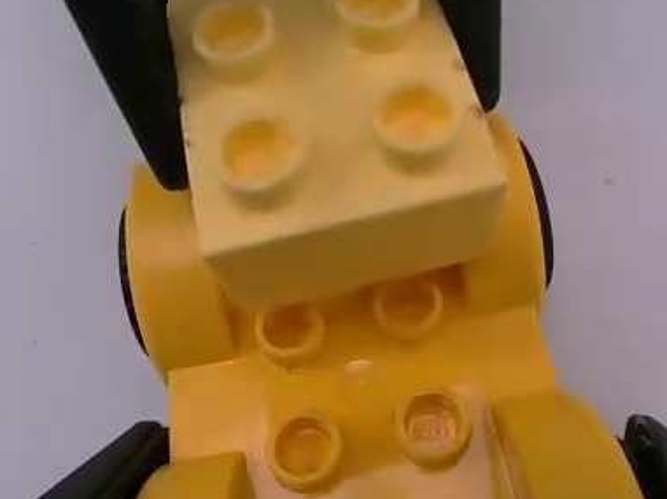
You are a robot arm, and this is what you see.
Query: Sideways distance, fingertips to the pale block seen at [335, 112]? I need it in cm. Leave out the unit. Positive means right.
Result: -0.7
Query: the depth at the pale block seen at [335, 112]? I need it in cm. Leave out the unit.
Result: 7.5
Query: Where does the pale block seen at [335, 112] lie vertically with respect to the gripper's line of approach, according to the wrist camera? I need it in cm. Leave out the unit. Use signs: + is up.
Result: +4.9
